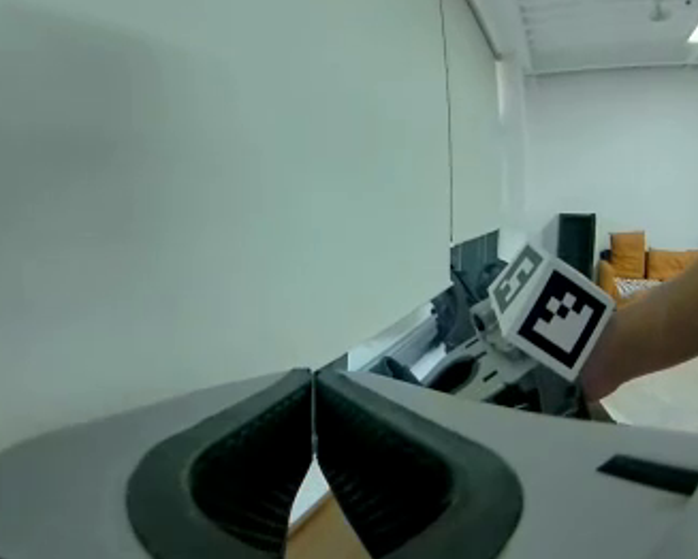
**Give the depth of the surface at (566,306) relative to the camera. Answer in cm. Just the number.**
20.8

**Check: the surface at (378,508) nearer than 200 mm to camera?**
Yes

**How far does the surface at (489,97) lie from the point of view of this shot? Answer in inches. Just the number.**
77.5

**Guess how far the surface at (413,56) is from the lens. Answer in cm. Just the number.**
93.5

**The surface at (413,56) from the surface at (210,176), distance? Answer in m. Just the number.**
0.904

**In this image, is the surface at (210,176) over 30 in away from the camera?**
No

